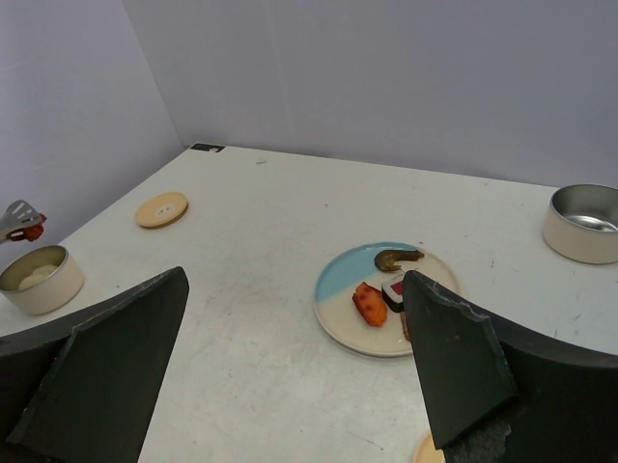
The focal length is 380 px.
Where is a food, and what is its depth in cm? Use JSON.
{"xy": [368, 301], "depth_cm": 51.3}
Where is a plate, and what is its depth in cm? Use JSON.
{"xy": [352, 267], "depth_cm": 59.5}
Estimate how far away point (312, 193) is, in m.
0.79
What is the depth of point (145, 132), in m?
0.99
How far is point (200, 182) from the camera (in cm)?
90.1
